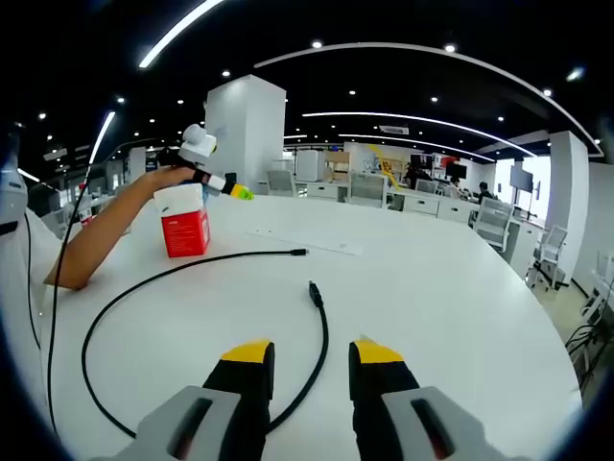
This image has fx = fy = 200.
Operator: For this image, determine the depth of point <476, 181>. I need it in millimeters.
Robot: 5005 mm
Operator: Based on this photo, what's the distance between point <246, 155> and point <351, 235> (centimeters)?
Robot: 263.4 cm
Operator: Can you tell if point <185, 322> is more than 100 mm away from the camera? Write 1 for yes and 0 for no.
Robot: 1
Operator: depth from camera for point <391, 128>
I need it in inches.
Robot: 191.2 in
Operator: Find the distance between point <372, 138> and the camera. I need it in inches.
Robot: 214.4 in
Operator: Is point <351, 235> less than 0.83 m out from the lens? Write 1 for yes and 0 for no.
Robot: 1
